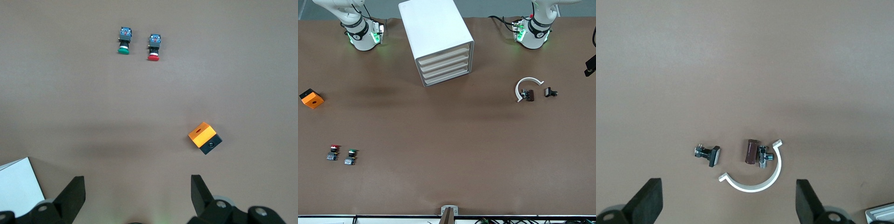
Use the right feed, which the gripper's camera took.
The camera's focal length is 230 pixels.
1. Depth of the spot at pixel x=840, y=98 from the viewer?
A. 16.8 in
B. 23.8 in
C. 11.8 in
B
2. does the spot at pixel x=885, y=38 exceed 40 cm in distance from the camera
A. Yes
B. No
A
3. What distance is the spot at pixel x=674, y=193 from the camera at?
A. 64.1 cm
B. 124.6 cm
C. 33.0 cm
A
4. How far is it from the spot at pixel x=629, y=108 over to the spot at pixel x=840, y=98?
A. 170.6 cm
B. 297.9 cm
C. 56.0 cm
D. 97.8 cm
C
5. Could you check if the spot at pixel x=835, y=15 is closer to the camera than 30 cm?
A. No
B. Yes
A
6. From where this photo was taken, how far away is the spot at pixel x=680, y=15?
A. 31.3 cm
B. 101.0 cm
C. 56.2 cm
C
